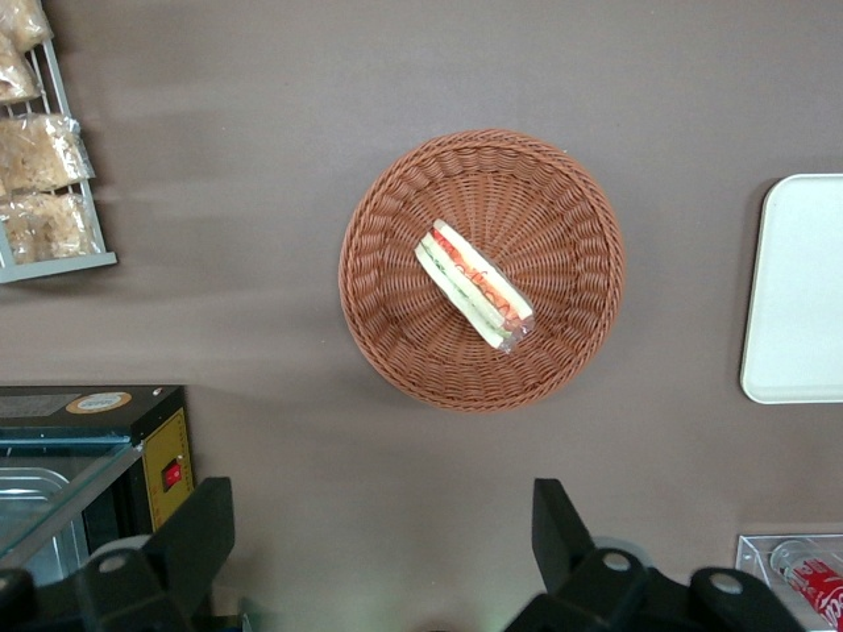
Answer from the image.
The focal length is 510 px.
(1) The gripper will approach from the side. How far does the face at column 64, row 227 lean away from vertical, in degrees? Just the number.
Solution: 79
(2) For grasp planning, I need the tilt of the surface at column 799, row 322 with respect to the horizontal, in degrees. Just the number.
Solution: 0
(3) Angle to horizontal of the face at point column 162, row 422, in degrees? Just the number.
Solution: 90
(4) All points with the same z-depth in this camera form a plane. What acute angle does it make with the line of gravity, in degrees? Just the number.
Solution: 77
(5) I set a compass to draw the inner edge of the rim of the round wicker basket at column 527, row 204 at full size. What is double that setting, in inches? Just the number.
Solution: 10.8
